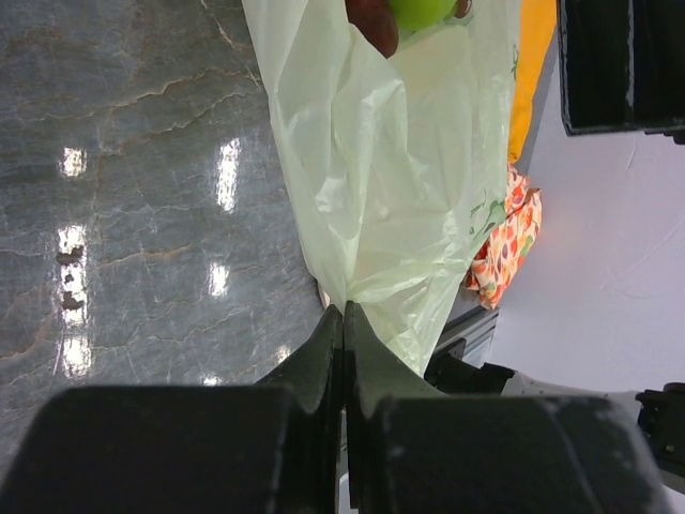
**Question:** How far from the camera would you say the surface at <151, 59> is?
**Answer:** 22.6 cm.

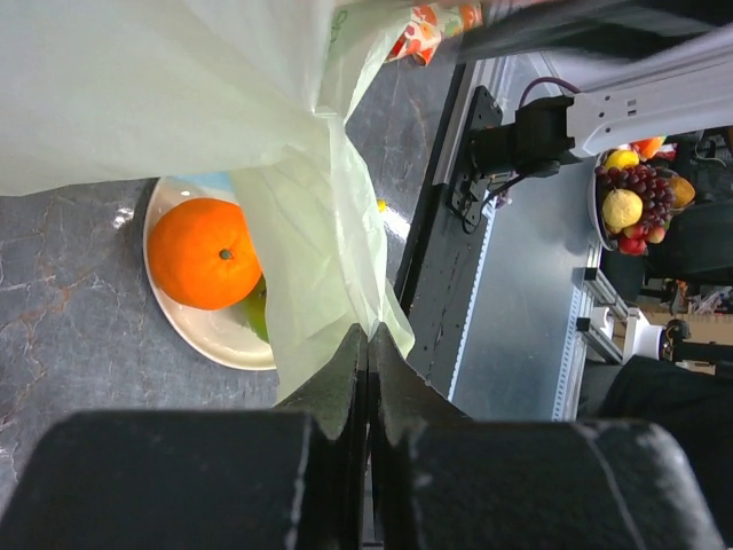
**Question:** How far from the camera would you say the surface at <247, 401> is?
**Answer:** 38.3 cm.

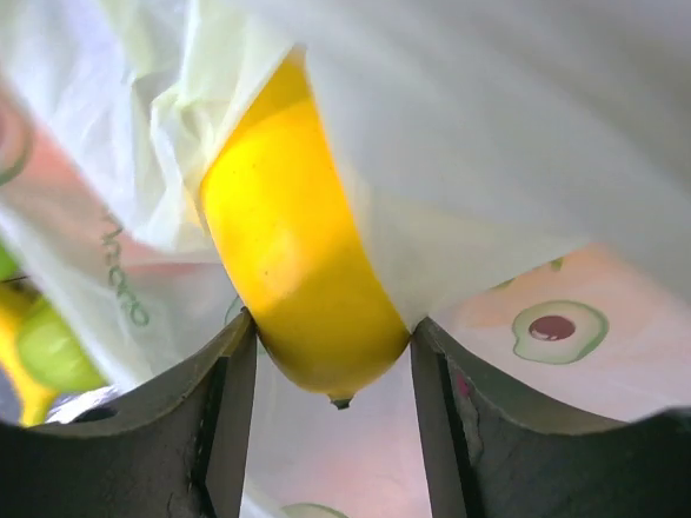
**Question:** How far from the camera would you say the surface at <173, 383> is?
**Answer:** 9.1 cm.

